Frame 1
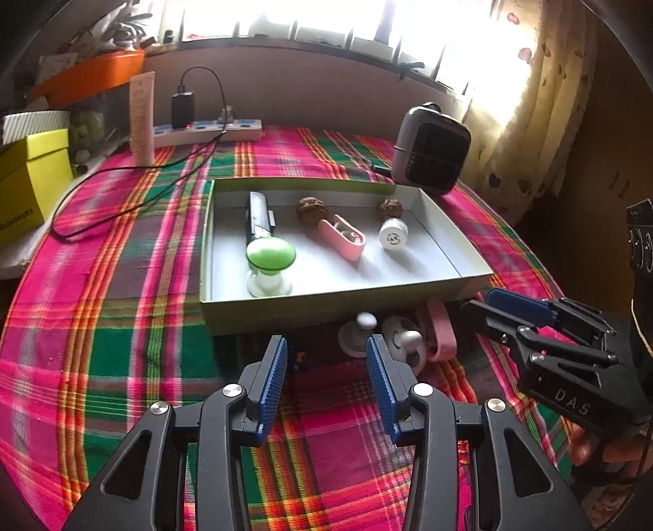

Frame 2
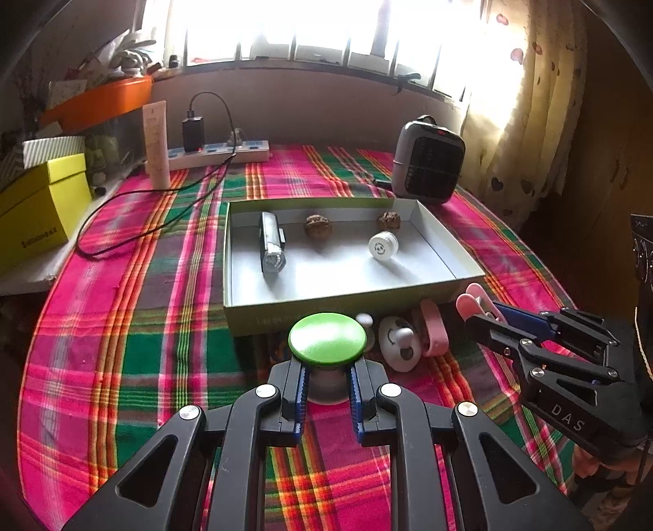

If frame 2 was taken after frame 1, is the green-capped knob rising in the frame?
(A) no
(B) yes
A
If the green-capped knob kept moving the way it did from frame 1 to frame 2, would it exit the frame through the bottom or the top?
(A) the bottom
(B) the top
A
